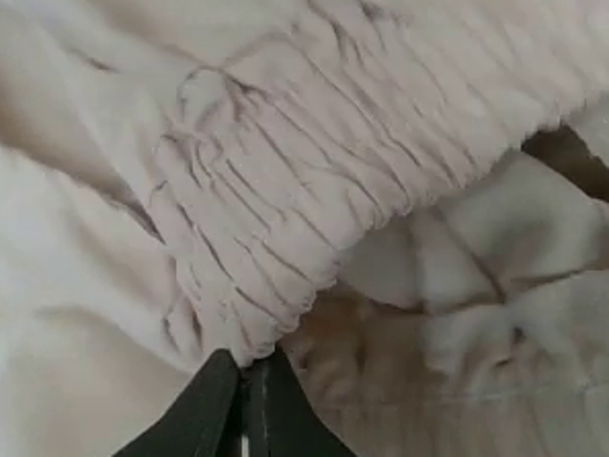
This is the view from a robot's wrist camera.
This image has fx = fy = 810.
What is the distance between pixel x=542, y=5 and pixel x=193, y=150, measured point to point (mm)? Answer: 68
what is distance of pixel x=542, y=5 to the camera
Use mm. Answer: 140
What's the length of the vector from pixel x=267, y=269 to pixel x=407, y=419 (mm)? Answer: 46
I'd like the distance from the camera to pixel x=271, y=3. Use mm. Answer: 153
Which is the closer of the two, pixel x=437, y=123 or pixel x=66, y=277? Answer: pixel x=437, y=123
Estimate the distance that separates pixel x=66, y=277 and pixel x=271, y=3. Use mm. Answer: 78
